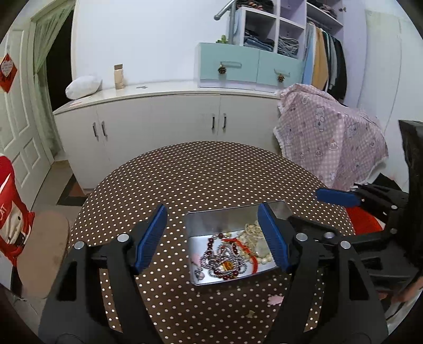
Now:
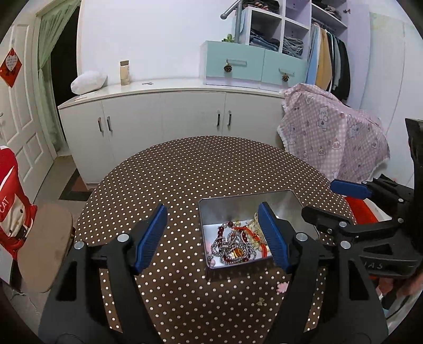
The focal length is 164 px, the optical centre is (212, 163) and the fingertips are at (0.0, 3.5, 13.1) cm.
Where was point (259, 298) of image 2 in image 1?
[249, 311]
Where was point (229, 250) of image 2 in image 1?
[219, 263]
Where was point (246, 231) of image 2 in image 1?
[236, 242]
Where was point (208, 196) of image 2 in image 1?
[198, 207]
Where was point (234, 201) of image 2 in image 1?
[223, 213]
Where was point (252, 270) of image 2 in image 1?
[242, 283]
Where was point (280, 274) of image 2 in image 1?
[271, 286]
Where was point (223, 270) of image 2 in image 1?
[212, 284]
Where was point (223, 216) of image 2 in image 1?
[213, 228]
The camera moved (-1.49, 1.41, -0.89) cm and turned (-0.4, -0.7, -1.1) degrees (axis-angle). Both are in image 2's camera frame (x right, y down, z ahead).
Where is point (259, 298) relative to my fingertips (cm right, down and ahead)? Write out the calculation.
Same point in image 1: (249, 311)
Lens distortion: too large to triangulate
Depth ≈ 14.8 cm
Right of the camera ≈ 6.0 cm
Down from the camera ≈ 17.2 cm
From the fingertips = (right, down, depth) − fingertips = (6.0, 17.2, 14.8) − (0.0, 3.5, 13.1) = (6.0, 13.7, 1.7) cm
Is that point where the fingertips would close? no
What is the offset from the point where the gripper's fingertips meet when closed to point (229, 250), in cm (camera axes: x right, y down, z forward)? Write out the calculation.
Same point in image 1: (219, 263)
Lens distortion: too large to triangulate
Depth ≈ 20.3 cm
Right of the camera ≈ 2.4 cm
Down from the camera ≈ 12.1 cm
From the fingertips = (right, down, depth) − fingertips = (2.4, 12.1, 20.3) − (0.0, 3.5, 13.1) = (2.4, 8.6, 7.2) cm
Is that point where the fingertips would close? no
